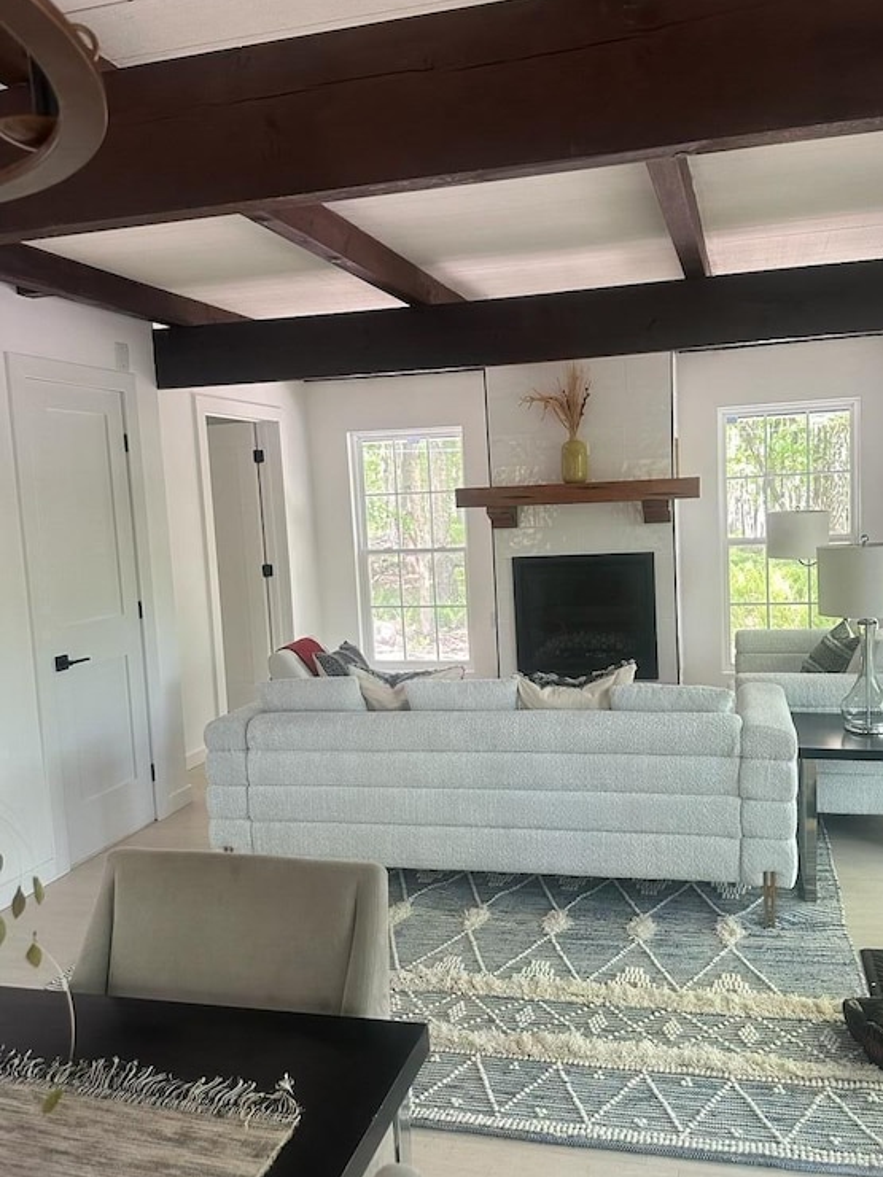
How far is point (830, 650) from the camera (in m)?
4.57
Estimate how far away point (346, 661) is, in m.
4.98
